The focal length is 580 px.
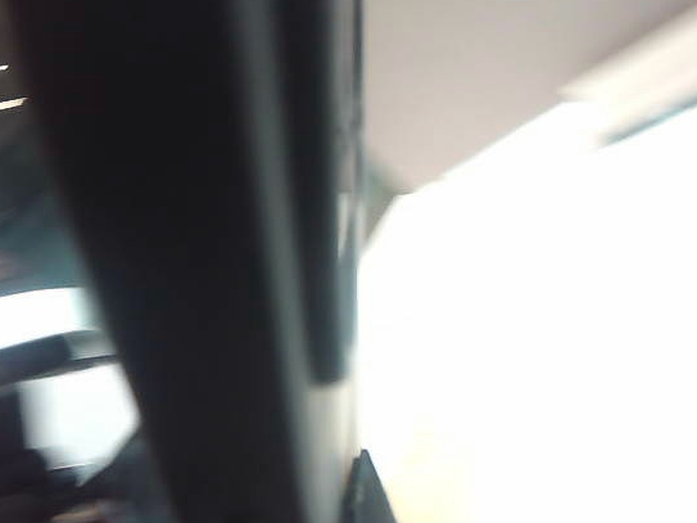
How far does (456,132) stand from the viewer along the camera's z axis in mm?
908

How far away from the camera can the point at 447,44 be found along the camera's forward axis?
77.7 cm

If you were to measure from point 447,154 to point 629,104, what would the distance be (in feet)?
1.076

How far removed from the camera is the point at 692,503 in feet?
1.000

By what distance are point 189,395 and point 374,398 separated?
661 mm

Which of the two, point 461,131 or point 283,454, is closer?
point 283,454

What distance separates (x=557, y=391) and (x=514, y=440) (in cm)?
5.1

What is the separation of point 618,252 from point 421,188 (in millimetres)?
576

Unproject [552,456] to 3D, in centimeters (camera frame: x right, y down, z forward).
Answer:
(14.4, 13.7, 41.0)

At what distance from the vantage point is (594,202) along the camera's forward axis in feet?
1.962

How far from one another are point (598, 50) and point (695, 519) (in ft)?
1.858

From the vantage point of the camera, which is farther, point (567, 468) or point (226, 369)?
point (567, 468)

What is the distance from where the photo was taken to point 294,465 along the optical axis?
70 mm

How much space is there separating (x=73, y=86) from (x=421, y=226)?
0.984 metres

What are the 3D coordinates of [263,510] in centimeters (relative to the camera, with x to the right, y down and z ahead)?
(-1.0, 3.0, 7.3)

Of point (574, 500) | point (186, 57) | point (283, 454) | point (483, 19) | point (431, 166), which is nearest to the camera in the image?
point (186, 57)

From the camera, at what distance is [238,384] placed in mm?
63

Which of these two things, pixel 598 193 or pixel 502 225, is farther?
pixel 502 225

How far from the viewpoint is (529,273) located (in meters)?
0.608

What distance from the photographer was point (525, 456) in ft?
1.413

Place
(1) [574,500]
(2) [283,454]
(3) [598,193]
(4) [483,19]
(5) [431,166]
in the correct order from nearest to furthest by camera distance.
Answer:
(2) [283,454] → (1) [574,500] → (3) [598,193] → (4) [483,19] → (5) [431,166]

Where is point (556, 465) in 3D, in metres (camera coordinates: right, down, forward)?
(0.143, 0.141, 0.401)

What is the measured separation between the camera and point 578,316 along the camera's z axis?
49.1 cm
